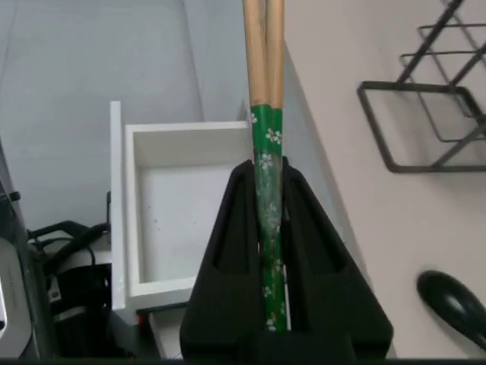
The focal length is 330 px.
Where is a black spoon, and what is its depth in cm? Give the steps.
Pixel: (451, 299)
Edge pixels: (454, 328), (480, 302)
Size in the image = √((480 - 454)² + (328 - 302)²) = 37 px
Physical size ≈ 3.0 cm
Distance from the camera = focal length · physical size / size in the image = 330 · 3.0 / 37 = 26.8 cm
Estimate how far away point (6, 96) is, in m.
1.239
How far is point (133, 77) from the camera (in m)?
1.312
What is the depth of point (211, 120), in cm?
107.4
